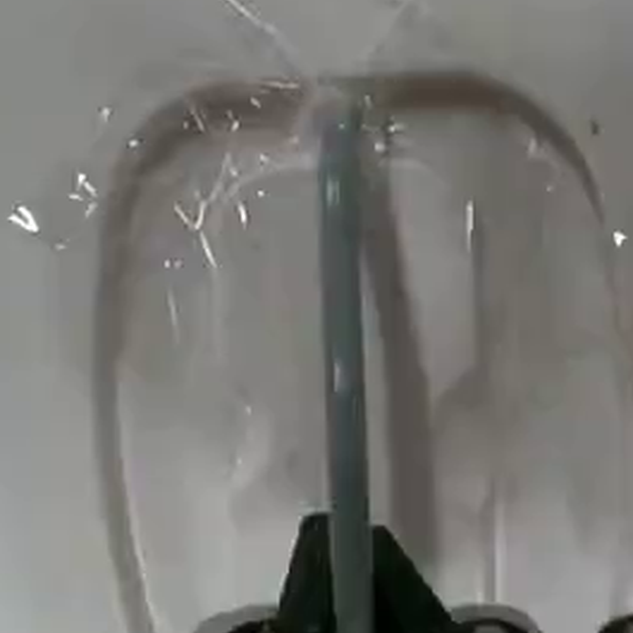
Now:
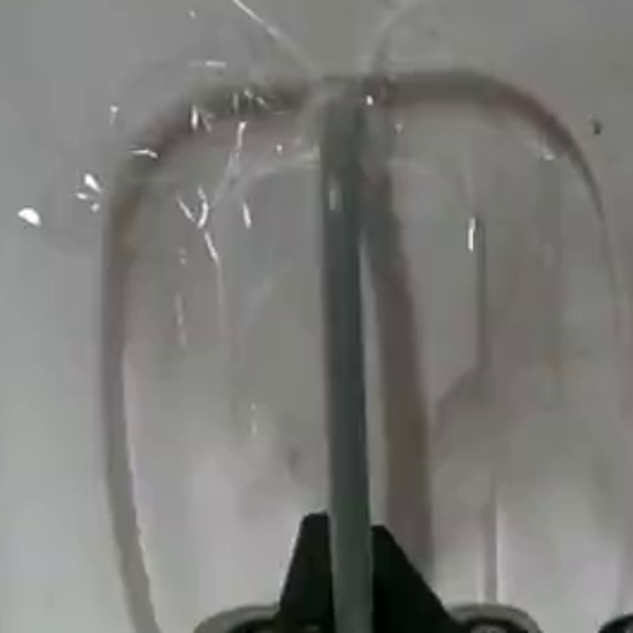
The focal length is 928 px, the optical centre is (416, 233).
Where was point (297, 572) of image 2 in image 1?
on the gripper
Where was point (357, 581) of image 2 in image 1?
on the gripper
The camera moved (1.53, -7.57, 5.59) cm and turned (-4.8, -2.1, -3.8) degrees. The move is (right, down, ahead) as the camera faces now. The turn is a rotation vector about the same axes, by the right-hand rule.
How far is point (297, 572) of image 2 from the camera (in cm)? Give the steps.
Match in image 1: it moves with the camera, so can't triangulate
Depth: about 12.8 cm
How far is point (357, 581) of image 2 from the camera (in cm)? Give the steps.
Match in image 1: it moves with the camera, so can't triangulate
Depth: about 12.5 cm
